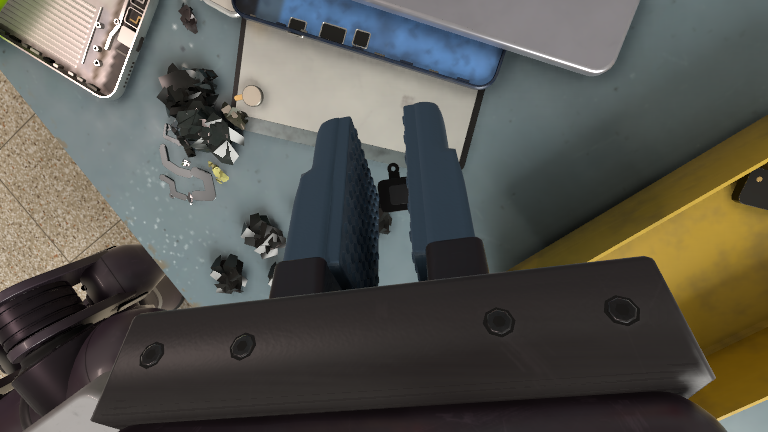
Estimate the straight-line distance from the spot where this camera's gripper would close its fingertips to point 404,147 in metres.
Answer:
0.083

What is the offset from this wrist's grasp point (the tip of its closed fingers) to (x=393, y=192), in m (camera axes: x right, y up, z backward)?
(0.002, -0.011, -0.013)

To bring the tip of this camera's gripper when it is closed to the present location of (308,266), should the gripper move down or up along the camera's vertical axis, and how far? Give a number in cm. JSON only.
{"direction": "down", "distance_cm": 3.0}

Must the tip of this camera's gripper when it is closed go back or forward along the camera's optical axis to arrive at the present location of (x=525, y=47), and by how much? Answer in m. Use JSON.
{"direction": "forward", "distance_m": 0.051}

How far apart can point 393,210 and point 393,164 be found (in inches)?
0.66

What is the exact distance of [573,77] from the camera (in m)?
0.196

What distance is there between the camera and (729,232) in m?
0.200

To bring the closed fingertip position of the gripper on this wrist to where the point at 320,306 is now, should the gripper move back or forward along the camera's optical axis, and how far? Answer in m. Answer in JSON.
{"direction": "back", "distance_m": 0.060}

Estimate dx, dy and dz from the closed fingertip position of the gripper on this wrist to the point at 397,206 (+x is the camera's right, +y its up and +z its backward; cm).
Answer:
(0.3, -1.6, -1.3)

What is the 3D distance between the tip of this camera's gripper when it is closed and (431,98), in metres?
0.088

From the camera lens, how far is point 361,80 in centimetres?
20.6

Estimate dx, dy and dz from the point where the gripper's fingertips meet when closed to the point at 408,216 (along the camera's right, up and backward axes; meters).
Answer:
(0.012, -0.020, -0.092)

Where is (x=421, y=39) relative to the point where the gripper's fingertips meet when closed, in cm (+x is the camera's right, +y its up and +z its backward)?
(1.7, 6.7, -6.3)

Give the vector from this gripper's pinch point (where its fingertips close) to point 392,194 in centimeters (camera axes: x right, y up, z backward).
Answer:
(0.1, -1.2, -1.3)

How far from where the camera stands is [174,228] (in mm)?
241

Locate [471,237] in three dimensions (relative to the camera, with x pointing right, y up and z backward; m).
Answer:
(0.017, -0.004, -0.078)

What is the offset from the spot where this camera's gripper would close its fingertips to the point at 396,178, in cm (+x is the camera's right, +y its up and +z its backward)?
(0.3, -0.6, -1.2)

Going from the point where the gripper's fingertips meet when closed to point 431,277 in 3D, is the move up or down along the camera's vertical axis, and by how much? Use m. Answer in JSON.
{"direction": "down", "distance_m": 0.031}
